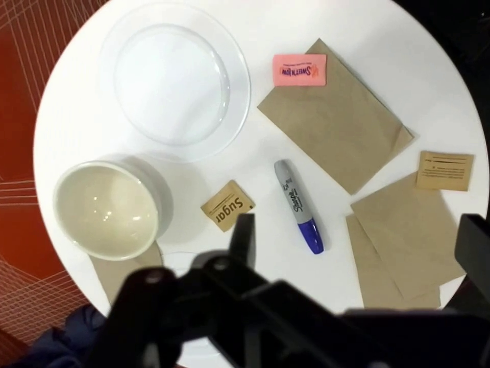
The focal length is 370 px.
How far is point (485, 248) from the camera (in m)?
0.14
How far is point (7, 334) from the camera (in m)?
1.04
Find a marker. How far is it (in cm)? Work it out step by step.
Location: (293, 197)
Opposite edges: (279, 160), (319, 253)
Span in pixels = sqrt((319 - 279)^2 + (253 - 160)^2) = 101 px
Real span ≈ 13.7 cm
Depth = focal length * real span / span in pixels = 370 * 13.7 / 101 = 50.2 cm
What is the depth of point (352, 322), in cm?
8.6
